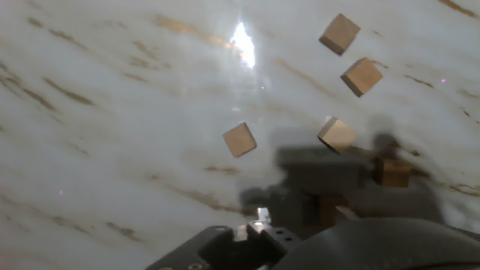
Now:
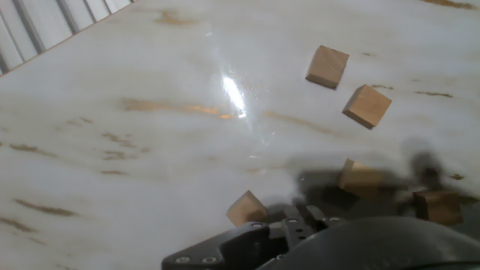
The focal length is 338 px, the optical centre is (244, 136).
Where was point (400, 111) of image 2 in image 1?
[387, 88]
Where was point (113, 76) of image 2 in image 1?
out of view
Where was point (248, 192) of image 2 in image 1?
[244, 123]
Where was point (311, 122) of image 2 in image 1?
[312, 78]
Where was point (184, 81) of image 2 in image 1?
[214, 13]
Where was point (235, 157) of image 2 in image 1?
[241, 92]
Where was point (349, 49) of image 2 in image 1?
[362, 24]
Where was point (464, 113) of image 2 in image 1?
[438, 104]
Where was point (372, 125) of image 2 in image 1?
[361, 93]
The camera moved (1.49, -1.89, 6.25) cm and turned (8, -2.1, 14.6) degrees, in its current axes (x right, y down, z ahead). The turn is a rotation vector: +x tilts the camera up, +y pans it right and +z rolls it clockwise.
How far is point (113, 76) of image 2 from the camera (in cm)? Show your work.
Match in image 1: out of view, so can't triangulate
Depth by eye ≈ 36.5 cm
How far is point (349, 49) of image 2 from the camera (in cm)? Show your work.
Match in image 1: (362, 24)
Lens distortion: small
With the camera's turn undone = (362, 24) rotated by (-8, 2.1, -14.6) degrees = (345, 46)
Disparity in x = 345 - 349 = -4 px, too small to triangulate
Depth by eye ≈ 35.2 cm
